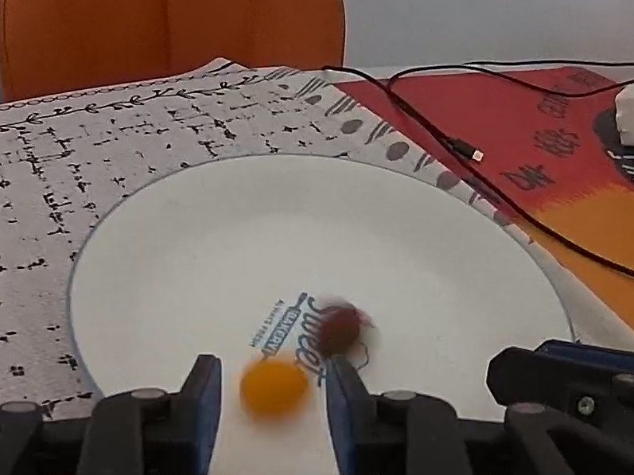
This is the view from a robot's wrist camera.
[request] To place the white plate near <223, 259> at the small yellow-orange fruit near <271, 388>, would a person move it down or up in the picture?
[reply] Down.
[request] Is the gripper opening of 56 mm too narrow to fit around the small yellow-orange fruit near <271, 388>? (Y/N)
[reply] N.
